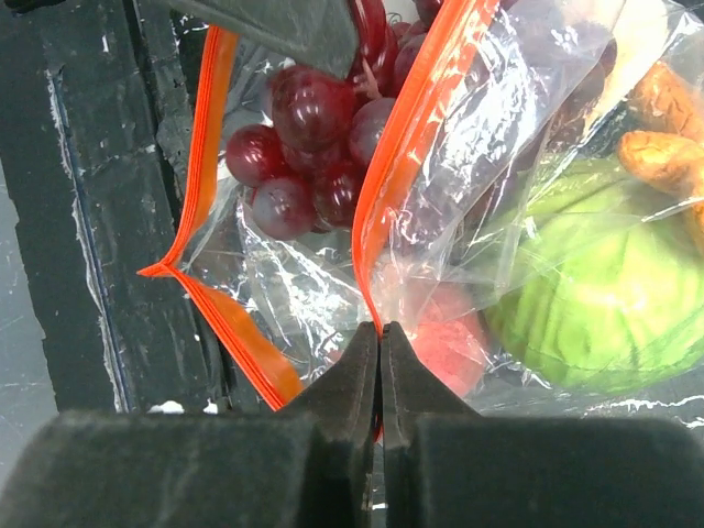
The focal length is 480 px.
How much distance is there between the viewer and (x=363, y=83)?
0.445 ft

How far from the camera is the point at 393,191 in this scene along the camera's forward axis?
5.06 inches

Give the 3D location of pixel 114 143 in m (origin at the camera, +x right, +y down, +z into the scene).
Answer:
(-0.153, -0.078, 0.320)

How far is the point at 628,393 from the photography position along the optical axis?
230 mm

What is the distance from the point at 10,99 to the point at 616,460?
16.37 inches

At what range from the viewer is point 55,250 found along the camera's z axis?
0.332 metres

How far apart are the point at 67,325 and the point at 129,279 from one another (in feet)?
0.186

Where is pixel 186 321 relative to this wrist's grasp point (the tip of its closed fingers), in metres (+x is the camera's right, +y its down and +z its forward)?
(-0.113, 0.016, 0.161)

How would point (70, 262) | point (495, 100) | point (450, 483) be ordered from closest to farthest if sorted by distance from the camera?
point (450, 483) < point (495, 100) < point (70, 262)

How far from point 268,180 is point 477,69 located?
2.80 inches

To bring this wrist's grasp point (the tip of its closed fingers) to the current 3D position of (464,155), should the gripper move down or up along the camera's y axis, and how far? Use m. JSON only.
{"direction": "up", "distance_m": 0.050}

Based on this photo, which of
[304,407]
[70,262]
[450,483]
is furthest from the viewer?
[70,262]

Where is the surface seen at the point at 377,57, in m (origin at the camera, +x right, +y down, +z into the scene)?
(0.007, -0.058, 0.134)

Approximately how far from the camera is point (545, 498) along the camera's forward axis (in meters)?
0.030

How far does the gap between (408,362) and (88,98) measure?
31.4 cm

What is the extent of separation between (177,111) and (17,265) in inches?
6.27

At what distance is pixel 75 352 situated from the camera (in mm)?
331

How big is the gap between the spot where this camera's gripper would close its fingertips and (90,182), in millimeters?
262

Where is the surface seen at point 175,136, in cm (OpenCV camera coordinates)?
(-11.0, -8.0, 30.8)

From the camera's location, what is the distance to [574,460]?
1.23 inches

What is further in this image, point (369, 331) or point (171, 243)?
point (171, 243)

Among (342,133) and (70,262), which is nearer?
(342,133)

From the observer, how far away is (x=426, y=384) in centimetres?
9.3

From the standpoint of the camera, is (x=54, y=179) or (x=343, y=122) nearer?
(x=343, y=122)

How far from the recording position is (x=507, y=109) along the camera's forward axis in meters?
0.125

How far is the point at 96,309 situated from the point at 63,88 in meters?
0.148

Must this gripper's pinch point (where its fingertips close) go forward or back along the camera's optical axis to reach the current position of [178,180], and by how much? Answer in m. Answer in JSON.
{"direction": "forward", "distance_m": 0.160}
